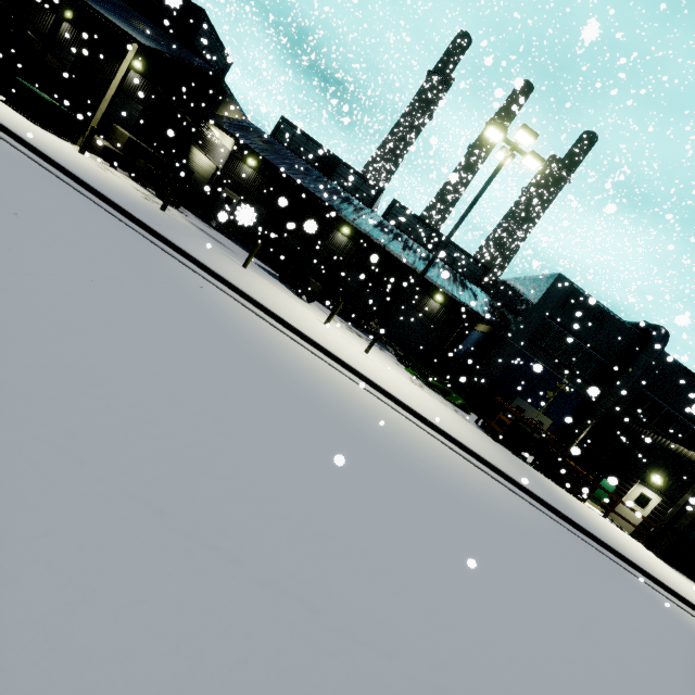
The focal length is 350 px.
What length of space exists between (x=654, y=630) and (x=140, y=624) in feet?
32.2

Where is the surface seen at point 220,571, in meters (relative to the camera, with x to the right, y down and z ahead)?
(-0.83, 1.48, 2.29)

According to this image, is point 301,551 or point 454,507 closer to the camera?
point 301,551

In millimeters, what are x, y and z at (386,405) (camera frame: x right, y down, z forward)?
(1062, 1600, 9570)

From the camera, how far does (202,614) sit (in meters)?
1.99

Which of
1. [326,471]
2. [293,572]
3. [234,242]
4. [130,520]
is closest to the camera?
[130,520]

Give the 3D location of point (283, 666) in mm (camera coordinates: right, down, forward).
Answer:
(-369, 1852, 2020)

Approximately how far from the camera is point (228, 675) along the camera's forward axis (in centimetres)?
181

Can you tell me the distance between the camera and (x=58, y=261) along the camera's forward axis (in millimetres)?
4809

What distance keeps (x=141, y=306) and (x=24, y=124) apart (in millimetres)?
11947

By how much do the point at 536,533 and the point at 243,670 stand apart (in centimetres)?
799

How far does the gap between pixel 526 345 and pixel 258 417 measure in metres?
21.8

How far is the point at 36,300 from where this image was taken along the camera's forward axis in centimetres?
367

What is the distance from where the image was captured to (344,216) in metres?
22.5

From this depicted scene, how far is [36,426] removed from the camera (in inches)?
93.9

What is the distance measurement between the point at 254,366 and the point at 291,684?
4483mm

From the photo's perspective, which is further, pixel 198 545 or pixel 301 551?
pixel 301 551

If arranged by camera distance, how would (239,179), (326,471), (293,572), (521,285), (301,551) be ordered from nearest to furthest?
1. (293,572)
2. (301,551)
3. (326,471)
4. (521,285)
5. (239,179)

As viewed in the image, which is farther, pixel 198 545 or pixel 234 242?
pixel 234 242

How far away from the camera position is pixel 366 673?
230 centimetres

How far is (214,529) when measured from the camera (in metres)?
2.55

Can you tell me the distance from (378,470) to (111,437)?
373 centimetres

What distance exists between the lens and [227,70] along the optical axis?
2644 cm
